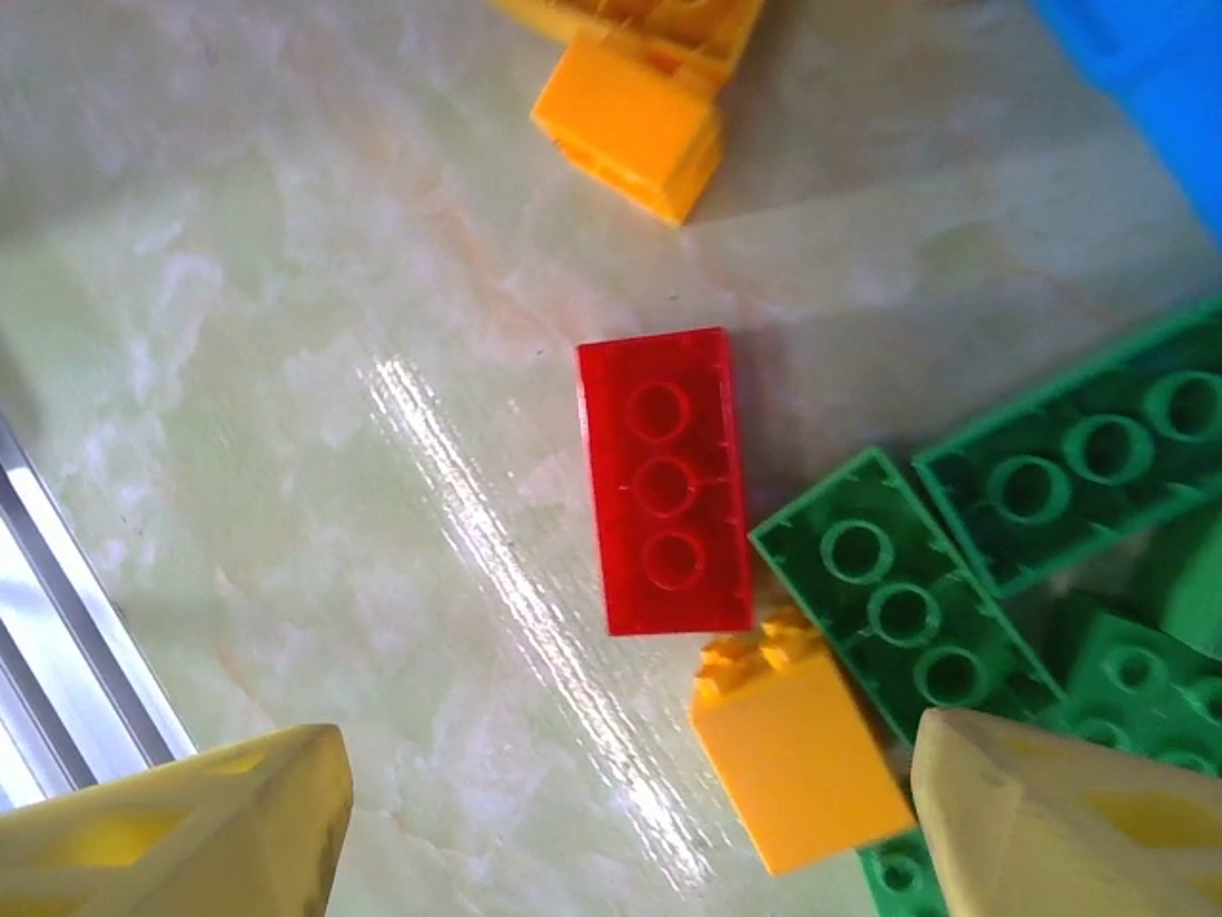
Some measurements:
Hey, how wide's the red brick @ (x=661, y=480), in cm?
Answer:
3.3 centimeters
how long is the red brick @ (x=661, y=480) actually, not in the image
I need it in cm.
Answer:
6.4 centimeters
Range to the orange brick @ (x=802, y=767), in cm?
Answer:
14.7 centimeters
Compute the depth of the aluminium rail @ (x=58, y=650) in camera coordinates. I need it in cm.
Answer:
22.3 centimeters
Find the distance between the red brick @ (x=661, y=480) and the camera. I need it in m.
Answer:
0.160 meters
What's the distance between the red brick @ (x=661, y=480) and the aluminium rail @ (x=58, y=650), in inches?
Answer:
7.8 inches
